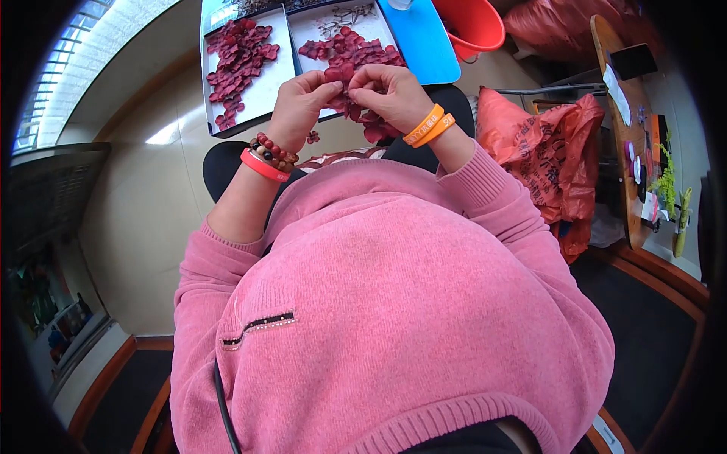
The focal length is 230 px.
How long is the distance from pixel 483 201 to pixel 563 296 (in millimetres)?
157

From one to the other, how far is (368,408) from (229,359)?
0.098m

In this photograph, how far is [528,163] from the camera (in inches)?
21.42

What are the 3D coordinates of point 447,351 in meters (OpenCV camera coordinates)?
(0.056, 0.079, 0.130)

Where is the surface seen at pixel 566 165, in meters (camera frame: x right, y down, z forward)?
(0.599, -0.190, 0.455)

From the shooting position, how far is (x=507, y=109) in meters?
0.601

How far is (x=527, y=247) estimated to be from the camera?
23.0 centimetres

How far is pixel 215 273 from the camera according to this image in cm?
23.5

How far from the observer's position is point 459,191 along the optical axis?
0.272 m

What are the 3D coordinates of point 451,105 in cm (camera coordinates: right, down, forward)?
(21.4, -29.9, 46.3)

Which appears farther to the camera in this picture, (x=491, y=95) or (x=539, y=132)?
(x=491, y=95)

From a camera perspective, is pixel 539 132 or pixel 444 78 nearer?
pixel 444 78

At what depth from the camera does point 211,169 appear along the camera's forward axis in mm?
479

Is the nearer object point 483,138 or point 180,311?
point 180,311

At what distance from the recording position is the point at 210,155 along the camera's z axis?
0.477m

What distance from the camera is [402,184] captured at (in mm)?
294

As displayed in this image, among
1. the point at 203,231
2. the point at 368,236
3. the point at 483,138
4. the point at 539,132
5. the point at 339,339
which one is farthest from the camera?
the point at 483,138

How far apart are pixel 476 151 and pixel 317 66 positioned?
1.242 feet

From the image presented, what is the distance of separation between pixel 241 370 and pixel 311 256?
0.092 metres

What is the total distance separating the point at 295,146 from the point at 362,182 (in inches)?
3.70

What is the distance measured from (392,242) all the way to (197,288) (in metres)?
0.229

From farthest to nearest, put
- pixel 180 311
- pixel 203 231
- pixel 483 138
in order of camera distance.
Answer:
pixel 483 138
pixel 203 231
pixel 180 311

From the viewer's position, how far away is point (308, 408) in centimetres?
10.5
